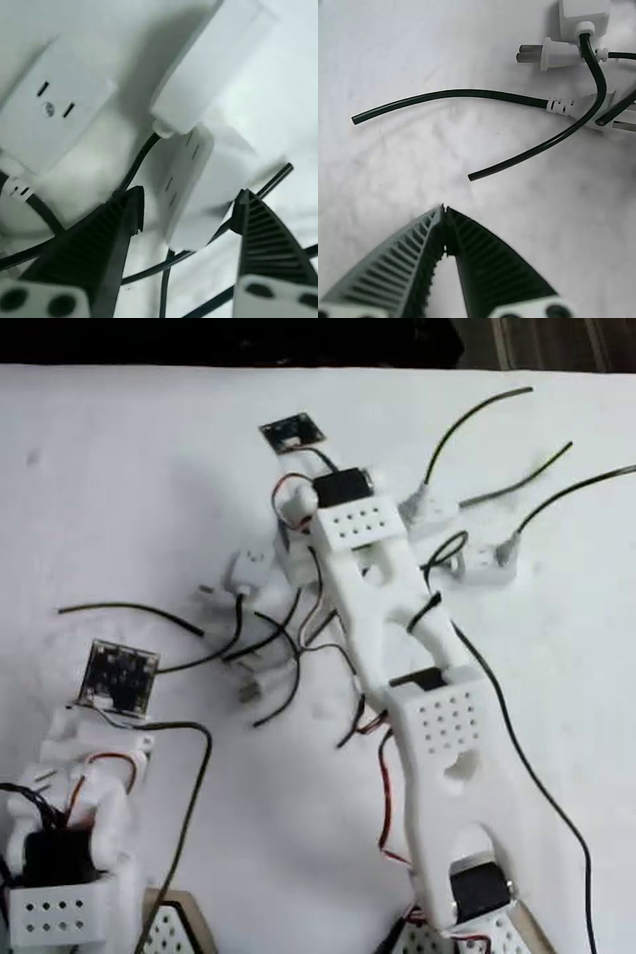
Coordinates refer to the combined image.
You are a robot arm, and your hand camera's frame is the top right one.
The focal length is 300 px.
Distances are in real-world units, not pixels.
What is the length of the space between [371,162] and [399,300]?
0.10 metres

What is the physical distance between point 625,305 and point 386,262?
101 millimetres

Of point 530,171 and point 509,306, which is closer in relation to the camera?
point 509,306

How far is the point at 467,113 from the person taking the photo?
0.17 metres

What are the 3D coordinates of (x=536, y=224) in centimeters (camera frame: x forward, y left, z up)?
(14.5, -2.8, -3.1)

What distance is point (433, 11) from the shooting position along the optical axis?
193 mm

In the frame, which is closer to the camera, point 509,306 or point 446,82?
point 509,306

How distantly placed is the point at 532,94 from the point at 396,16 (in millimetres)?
107

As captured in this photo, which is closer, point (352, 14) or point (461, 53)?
point (461, 53)

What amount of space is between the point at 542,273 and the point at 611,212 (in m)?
0.04

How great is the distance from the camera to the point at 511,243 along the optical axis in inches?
5.66

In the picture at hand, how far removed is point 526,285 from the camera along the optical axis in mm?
90

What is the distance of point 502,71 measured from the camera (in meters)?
0.17

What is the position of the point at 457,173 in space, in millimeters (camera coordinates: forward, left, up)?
(158, 10, -8)

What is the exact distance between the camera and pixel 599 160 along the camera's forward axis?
0.15 m

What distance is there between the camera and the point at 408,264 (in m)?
0.10

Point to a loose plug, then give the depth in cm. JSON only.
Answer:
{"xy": [552, 54], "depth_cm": 16.7}

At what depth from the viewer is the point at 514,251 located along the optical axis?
0.10 meters
